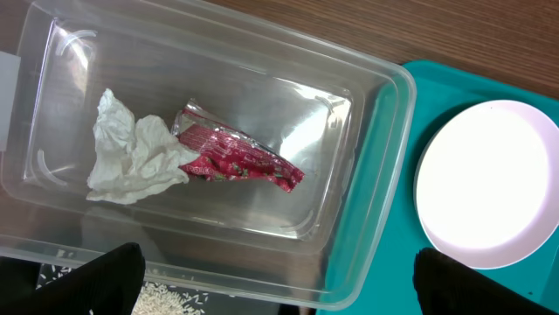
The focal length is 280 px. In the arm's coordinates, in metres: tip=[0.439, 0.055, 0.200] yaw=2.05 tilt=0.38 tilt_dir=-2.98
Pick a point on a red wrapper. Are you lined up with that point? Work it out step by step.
Red wrapper: at (240, 157)
Spot straight below the gripper: (256, 177)
Offset right in the picture ≈ -0.014 m
Offset up in the picture ≈ 0.019 m
Picture right, in the arm's axes = (cos(yaw), sin(yaw)) = (cos(2.05), sin(2.05)) = (-0.461, 0.887)
Picture up, in the arm's axes = (-sin(yaw), cos(yaw)) = (-0.887, -0.461)
Move = offset right * picture right + offset up * picture up = -0.014 * (-0.461, 0.887) + 0.019 * (-0.887, -0.461) = (-0.010, -0.021) m
Target = tip + move = (0.439, 0.055) + (-0.010, -0.021) = (0.429, 0.034) m
Distance to move = sqrt((-0.010)^2 + (-0.021)^2) = 0.023 m
Lined up (within 0.02 m)? 0.023 >= 0.02, so no
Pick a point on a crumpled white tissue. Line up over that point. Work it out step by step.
Crumpled white tissue: at (132, 157)
Spot straight below the gripper: (256, 177)
Offset right in the picture ≈ -0.108 m
Offset up in the picture ≈ 0.019 m
Picture right, in the arm's axes = (cos(yaw), sin(yaw)) = (cos(2.05), sin(2.05)) = (-0.461, 0.887)
Picture up, in the arm's axes = (-sin(yaw), cos(yaw)) = (-0.887, -0.461)
Move = offset right * picture right + offset up * picture up = -0.108 * (-0.461, 0.887) + 0.019 * (-0.887, -0.461) = (0.033, -0.105) m
Target = tip + move = (0.439, 0.055) + (0.033, -0.105) = (0.472, -0.050) m
Distance to move = sqrt(0.033^2 + (-0.105)^2) = 0.110 m
Already lined up (within 0.02 m)? 0.110 >= 0.02, so no
